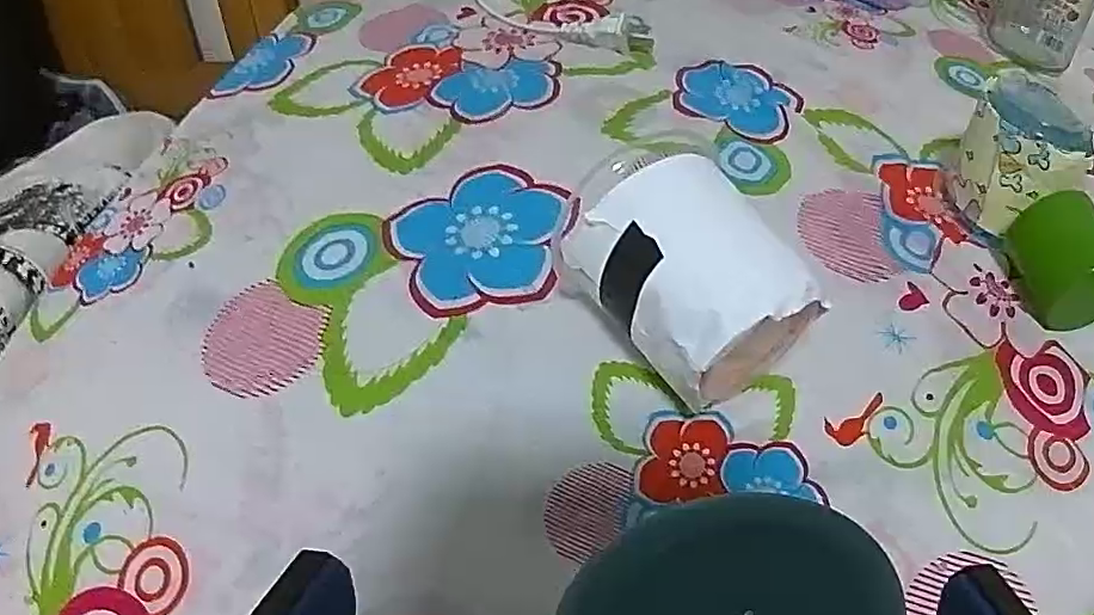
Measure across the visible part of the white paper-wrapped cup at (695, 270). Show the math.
Actual size ≈ 6.0 cm
Edges: (627, 336), (756, 214)
Size in the image = √((756 - 627)² + (336 - 214)²) = 178 px
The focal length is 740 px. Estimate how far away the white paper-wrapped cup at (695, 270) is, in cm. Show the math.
Depth = focal length × actual size / size in the image = 740 × 6.0 / 178 = 24.9 cm
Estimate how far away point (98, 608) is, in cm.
19.7
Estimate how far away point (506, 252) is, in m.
0.314
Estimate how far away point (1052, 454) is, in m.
0.269
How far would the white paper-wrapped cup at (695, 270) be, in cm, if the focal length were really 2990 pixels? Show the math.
Depth = focal length × actual size / size in the image = 2990 × 6.0 / 178 = 100.8 cm
